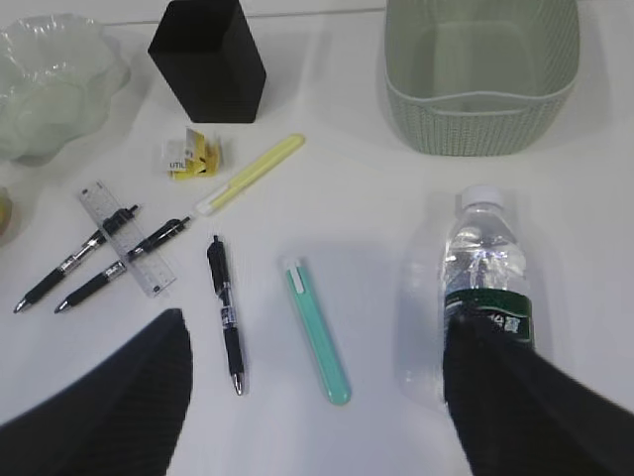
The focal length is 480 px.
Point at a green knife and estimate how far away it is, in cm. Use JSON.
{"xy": [317, 327], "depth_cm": 39.2}
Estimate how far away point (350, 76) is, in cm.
53.0
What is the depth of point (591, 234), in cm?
39.7
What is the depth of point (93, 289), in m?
0.452
